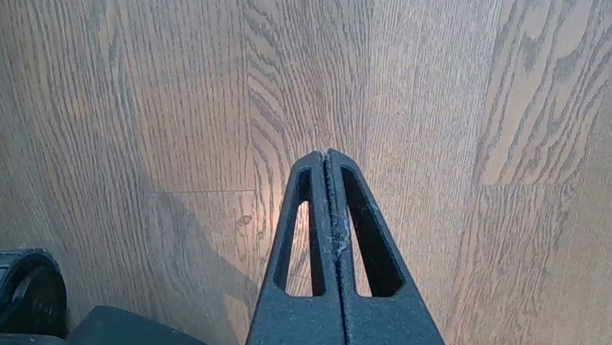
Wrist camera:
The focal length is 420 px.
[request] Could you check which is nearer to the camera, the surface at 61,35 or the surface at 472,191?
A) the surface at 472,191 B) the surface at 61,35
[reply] B
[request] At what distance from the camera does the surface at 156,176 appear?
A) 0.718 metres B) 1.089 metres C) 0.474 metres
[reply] C
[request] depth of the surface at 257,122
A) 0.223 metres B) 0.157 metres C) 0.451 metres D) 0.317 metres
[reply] C
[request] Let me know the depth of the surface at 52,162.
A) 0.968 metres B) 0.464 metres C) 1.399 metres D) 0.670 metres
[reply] B
